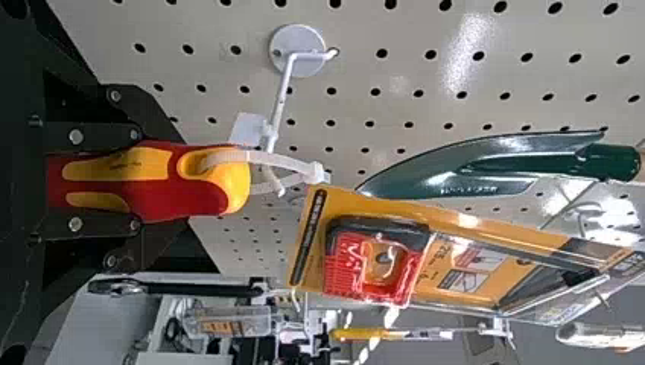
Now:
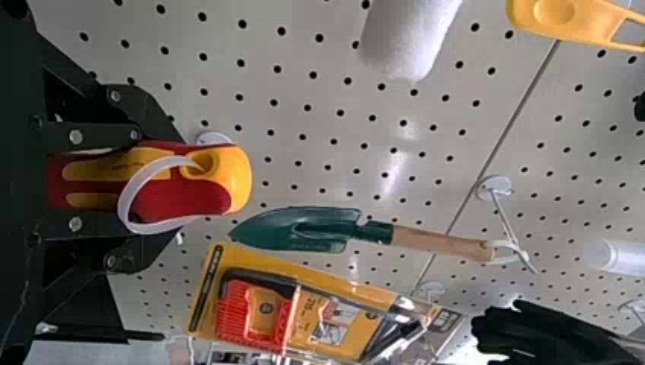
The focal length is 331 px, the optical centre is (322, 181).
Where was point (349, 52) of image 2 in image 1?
out of view
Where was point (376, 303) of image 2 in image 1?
[535, 248]
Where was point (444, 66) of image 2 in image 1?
out of view
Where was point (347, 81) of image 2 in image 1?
out of view
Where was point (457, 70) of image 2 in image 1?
out of view
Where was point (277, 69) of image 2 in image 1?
out of view
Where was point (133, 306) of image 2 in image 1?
[218, 244]
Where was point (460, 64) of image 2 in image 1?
out of view
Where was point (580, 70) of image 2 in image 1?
out of view
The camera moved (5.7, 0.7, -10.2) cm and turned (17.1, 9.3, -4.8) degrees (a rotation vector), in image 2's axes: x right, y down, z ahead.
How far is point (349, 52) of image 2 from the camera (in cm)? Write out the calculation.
Same point in image 1: out of view, so can't triangulate
Depth by eye ≈ 25.9 cm
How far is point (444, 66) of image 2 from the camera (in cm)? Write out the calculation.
Same point in image 1: out of view, so can't triangulate
Depth by eye ≈ 26.9 cm
